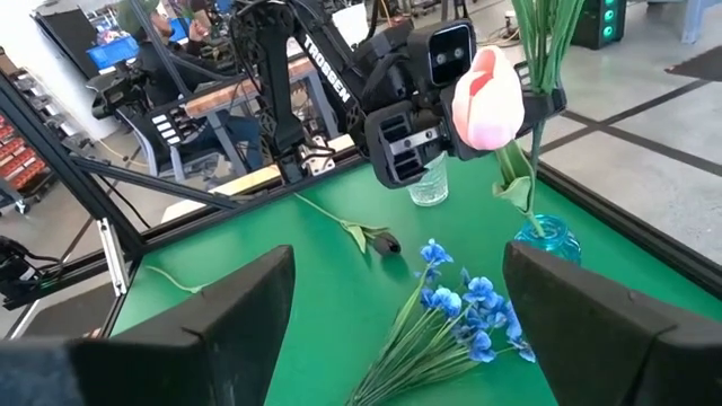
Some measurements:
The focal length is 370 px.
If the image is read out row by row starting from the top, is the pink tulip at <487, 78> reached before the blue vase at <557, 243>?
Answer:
yes
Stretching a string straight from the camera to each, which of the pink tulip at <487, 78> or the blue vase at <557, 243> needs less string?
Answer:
the pink tulip
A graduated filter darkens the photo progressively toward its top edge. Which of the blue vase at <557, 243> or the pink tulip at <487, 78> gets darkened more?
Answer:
the pink tulip
